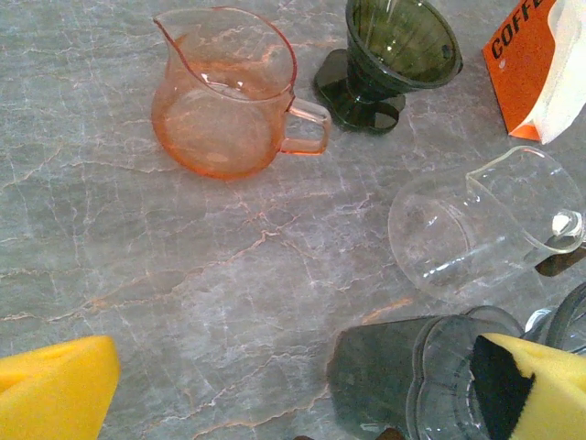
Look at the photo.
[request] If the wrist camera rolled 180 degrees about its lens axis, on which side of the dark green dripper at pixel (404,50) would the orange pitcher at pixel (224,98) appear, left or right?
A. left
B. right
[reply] B
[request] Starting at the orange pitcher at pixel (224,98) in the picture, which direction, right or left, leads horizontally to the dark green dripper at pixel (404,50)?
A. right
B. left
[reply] A
